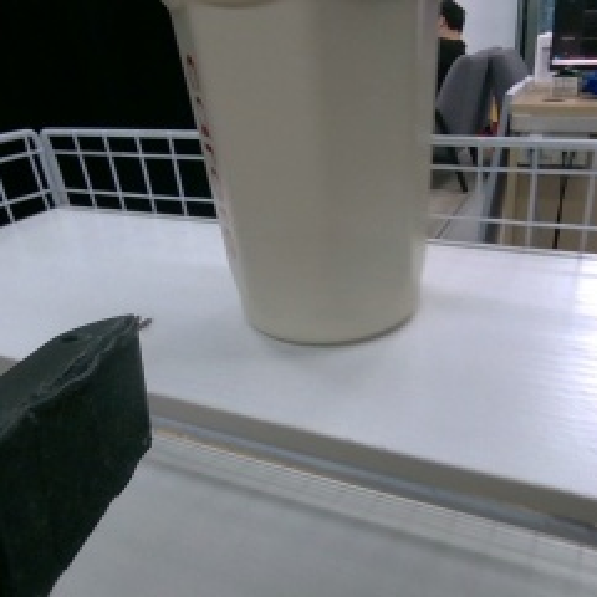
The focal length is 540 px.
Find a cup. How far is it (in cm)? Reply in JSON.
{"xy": [317, 162], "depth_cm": 15.5}
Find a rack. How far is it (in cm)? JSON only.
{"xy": [563, 277], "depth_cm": 22.5}
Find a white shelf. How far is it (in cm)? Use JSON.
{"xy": [560, 374], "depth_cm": 16.5}
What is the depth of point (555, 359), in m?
0.173
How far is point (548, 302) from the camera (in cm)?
20.6
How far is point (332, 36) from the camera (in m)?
0.139
